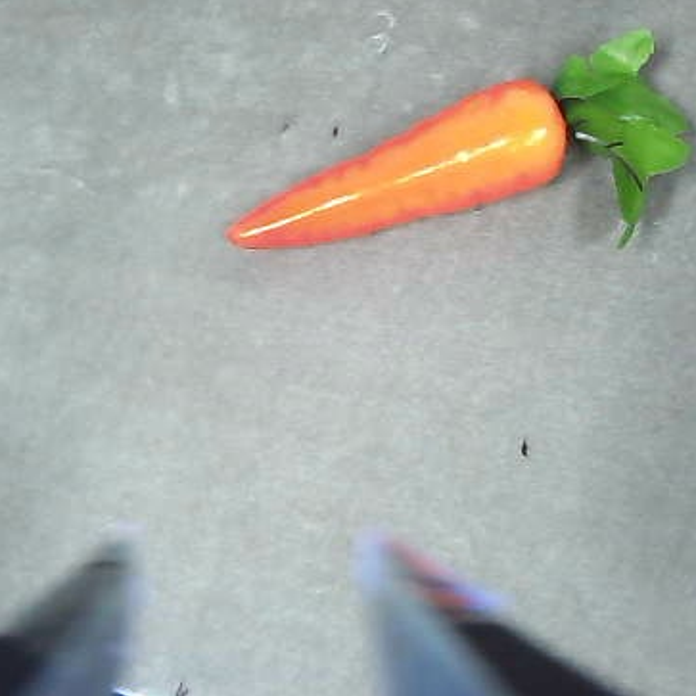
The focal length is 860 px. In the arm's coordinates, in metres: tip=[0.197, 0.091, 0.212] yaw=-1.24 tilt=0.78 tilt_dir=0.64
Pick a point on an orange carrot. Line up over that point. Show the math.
Orange carrot: pixel (493, 146)
Where the gripper would land: (407, 648)
Error right in the picture ≈ 0.047 m
Error up in the picture ≈ 0.177 m
Picture right, in the arm's axes = (cos(yaw), sin(yaw)) = (cos(-1.24), sin(-1.24)) = (0.325, -0.946)
Picture up, in the arm's axes = (-sin(yaw), cos(yaw)) = (0.946, 0.325)
Move = error right * picture right + error up * picture up = 0.047 * (0.325, -0.946) + 0.177 * (0.946, 0.325) = (0.183, 0.013) m
Goal = tip + move = (0.197, 0.091) + (0.183, 0.013) = (0.380, 0.104) m
Distance to move = sqrt(0.183^2 + 0.013^2) = 0.183 m
Lined up already (within 0.02 m)? 0.183 >= 0.02, so no
